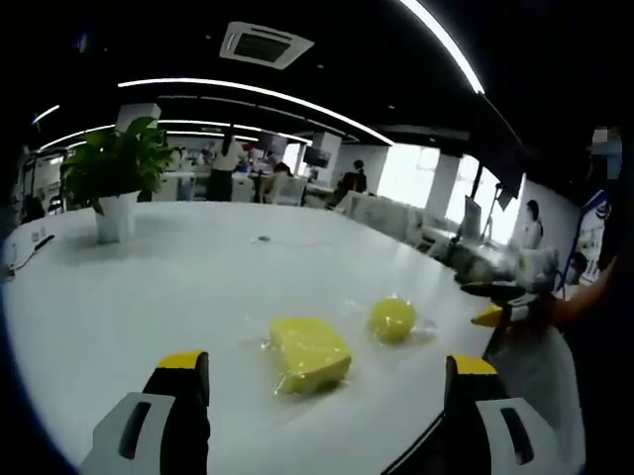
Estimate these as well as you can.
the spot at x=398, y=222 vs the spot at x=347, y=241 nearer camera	spot at x=347, y=241
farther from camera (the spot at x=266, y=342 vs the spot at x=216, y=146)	spot at x=216, y=146
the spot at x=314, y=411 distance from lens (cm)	17.5
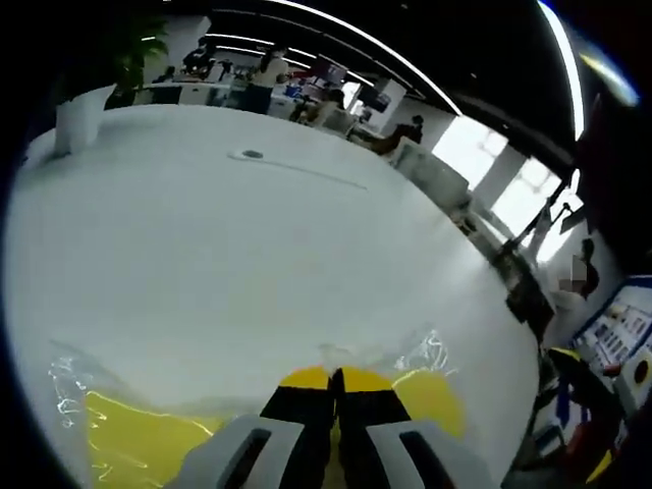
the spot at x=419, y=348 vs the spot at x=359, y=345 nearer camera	spot at x=359, y=345
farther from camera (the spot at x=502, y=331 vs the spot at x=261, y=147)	spot at x=261, y=147
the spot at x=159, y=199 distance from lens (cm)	16.3
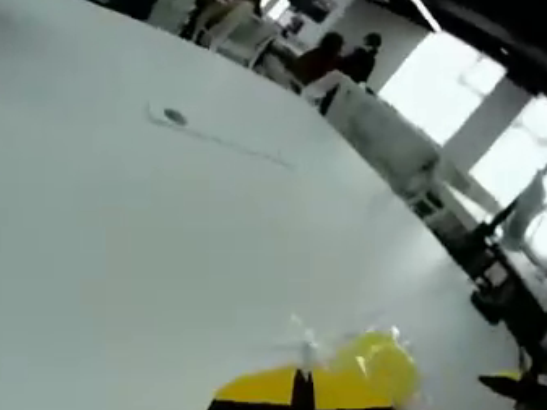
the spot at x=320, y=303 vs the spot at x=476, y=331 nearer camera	spot at x=320, y=303
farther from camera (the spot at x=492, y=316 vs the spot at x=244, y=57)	spot at x=244, y=57
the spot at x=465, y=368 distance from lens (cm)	39.9
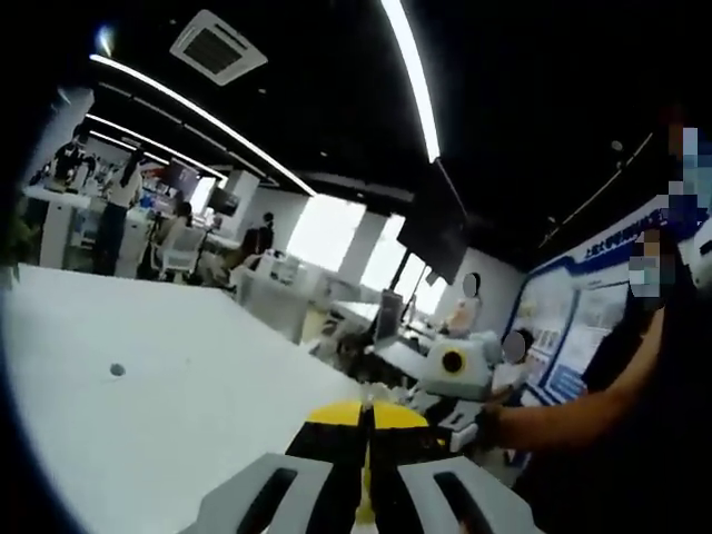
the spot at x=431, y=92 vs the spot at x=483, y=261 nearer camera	spot at x=431, y=92
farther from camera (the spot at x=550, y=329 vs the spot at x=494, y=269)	spot at x=494, y=269
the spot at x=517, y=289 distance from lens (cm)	389.8
